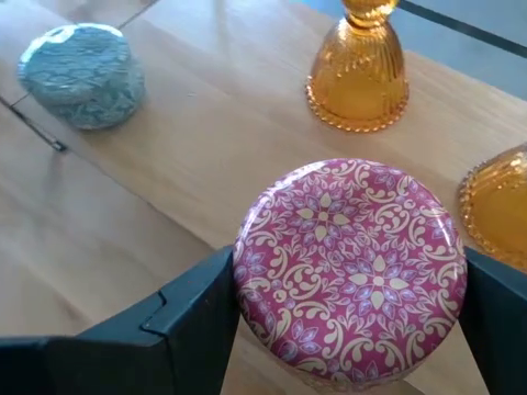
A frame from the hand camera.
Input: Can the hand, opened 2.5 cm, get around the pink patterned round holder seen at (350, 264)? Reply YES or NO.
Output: NO
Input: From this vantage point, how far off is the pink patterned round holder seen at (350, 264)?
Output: 8.6 cm
